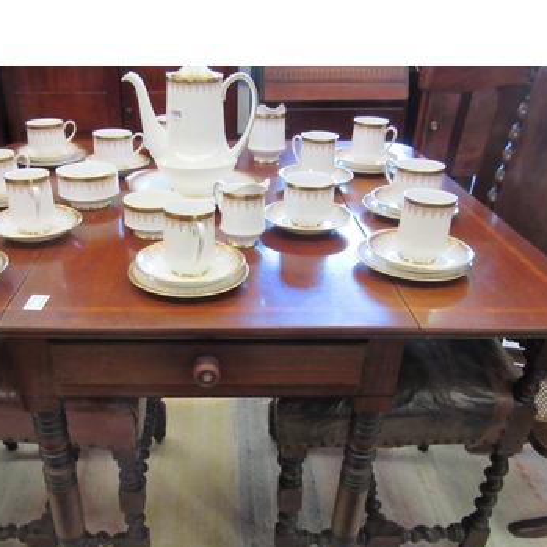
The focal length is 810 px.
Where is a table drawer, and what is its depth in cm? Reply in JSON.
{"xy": [206, 369], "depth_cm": 89.3}
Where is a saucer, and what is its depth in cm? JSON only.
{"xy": [165, 184], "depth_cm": 118.9}
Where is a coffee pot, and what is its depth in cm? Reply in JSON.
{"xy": [193, 127], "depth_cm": 109.3}
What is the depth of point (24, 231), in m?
1.044
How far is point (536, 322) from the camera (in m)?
0.885
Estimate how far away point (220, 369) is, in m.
0.912
